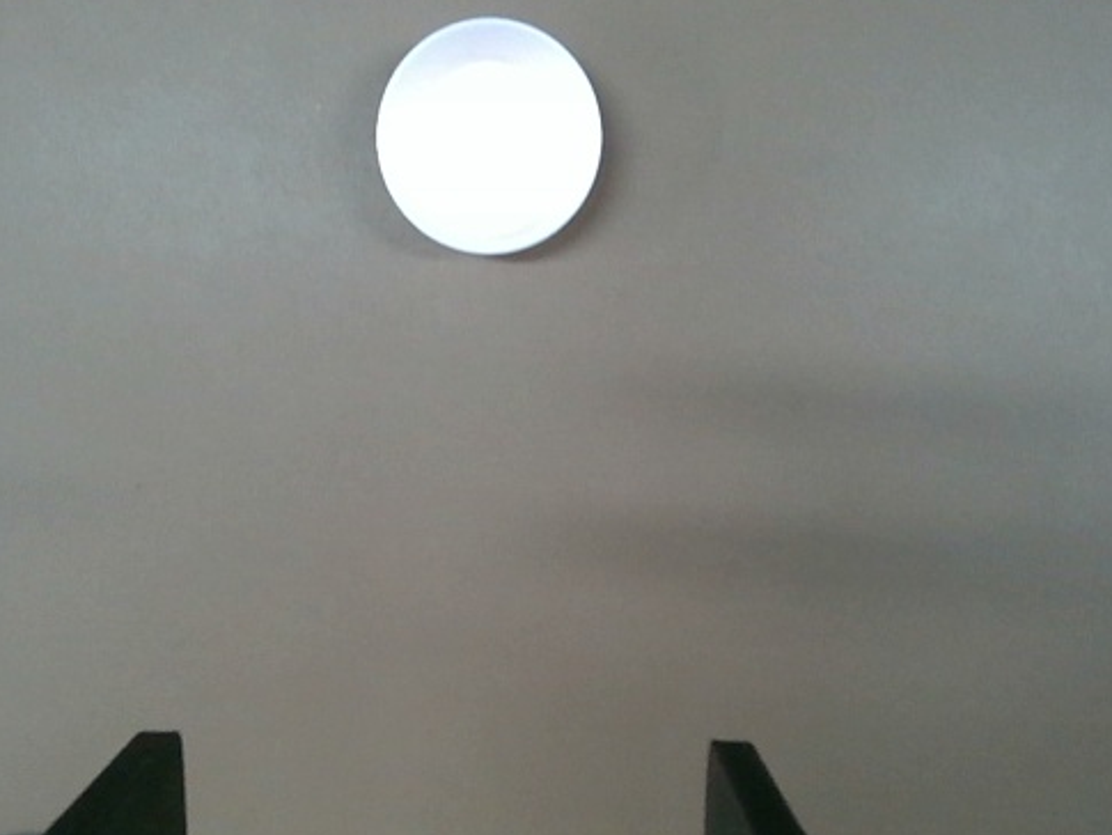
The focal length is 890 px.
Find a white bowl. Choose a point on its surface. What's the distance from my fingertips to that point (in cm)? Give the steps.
Where the fingertips would meet: pixel (446, 791), depth: about 16.4 cm
White bowl: pixel (487, 113), depth: about 49.6 cm
Ahead = object depth - fingertip depth = 49.6 - 16.4 = 33.2 cm
Right of the fingertips: about 0.2 cm
Down from the fingertips: about -25.3 cm
Total distance = sqrt(ahead^2 + right^2 + down^2) = sqrt(33.2^2 + 0.2^2 + (-25.3)^2) = 41.7 cm
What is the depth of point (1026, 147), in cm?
49.9
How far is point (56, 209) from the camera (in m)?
0.526
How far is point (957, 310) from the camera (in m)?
0.516
